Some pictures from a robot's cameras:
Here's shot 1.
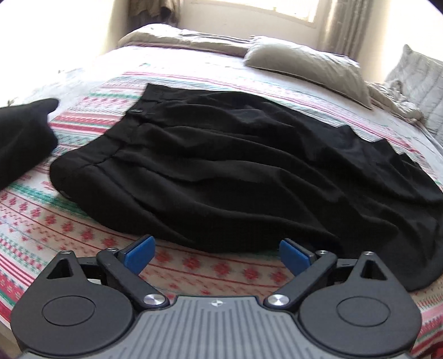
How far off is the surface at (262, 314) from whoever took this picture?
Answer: From the lens, the surface at (262, 314) is about 2.1 in away.
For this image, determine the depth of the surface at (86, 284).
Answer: Along the camera's viewing axis, the surface at (86, 284) is 2.3 in out.
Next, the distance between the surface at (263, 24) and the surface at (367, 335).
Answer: Between the surface at (263, 24) and the surface at (367, 335), the distance is 104.5 in.
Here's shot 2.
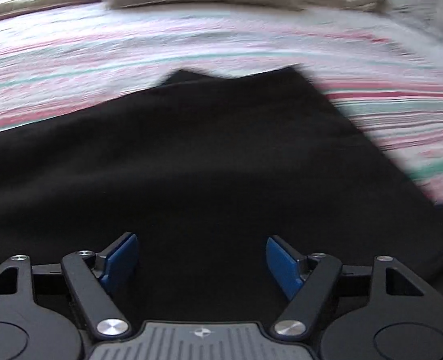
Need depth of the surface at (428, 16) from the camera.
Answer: Along the camera's viewing axis, the surface at (428, 16) is 40.2 in out.
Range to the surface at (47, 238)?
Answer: The photo places the surface at (47, 238) at a depth of 6.2 in.
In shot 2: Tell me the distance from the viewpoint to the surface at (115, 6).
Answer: Seen from the camera, the surface at (115, 6) lies at a depth of 28.5 in.
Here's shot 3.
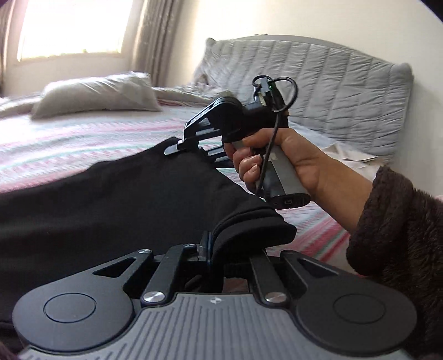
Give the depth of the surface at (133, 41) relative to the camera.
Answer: The camera's distance to the surface at (133, 41) comes out to 69.9 in.
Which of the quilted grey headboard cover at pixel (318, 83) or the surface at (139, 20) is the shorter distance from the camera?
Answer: Comparing how far the quilted grey headboard cover at pixel (318, 83) and the surface at (139, 20) are from the camera, the nearer is the quilted grey headboard cover at pixel (318, 83).
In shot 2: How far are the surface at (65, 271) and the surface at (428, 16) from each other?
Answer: Measured point to point, the surface at (65, 271) and the surface at (428, 16) are 63.3 in apart.
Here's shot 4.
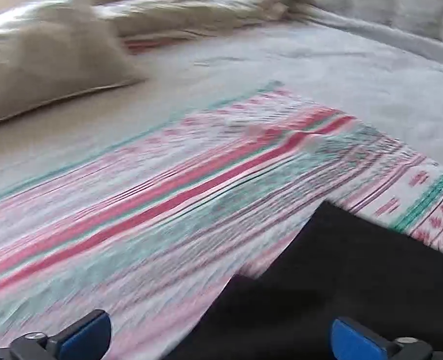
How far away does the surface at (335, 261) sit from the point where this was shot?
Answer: The distance between the lens and the surface at (335, 261) is 9.8 in.
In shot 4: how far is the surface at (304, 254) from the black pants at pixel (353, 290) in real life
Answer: The Euclidean distance from the black pants at pixel (353, 290) to the surface at (304, 254) measures 1.9 in.
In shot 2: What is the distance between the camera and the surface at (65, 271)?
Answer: The depth of the surface at (65, 271) is 3.3 in.
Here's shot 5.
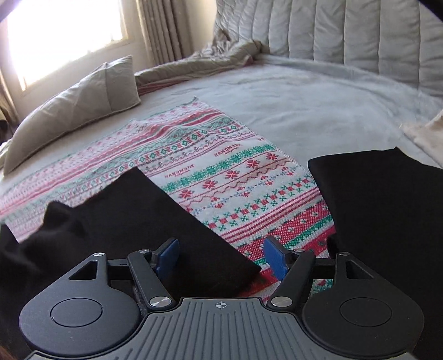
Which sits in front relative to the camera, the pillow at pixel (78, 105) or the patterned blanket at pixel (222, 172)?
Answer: For the pillow at pixel (78, 105) versus the patterned blanket at pixel (222, 172), closer to the camera is the patterned blanket.
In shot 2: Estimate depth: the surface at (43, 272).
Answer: The surface at (43, 272) appears at a camera distance of 3.4 in.
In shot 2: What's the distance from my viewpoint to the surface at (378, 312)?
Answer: Measured from the camera, the surface at (378, 312) is 2.5 in away.
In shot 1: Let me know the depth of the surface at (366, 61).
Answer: The z-distance from the camera to the surface at (366, 61) is 66.6 in.
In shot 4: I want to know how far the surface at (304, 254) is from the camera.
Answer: The distance between the lens and the surface at (304, 254) is 10.1 in.
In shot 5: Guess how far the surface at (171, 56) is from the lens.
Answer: Looking through the camera, the surface at (171, 56) is about 70.2 in away.
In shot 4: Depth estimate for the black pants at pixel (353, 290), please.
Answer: As far as I can tell, the black pants at pixel (353, 290) are 8.9 in from the camera.
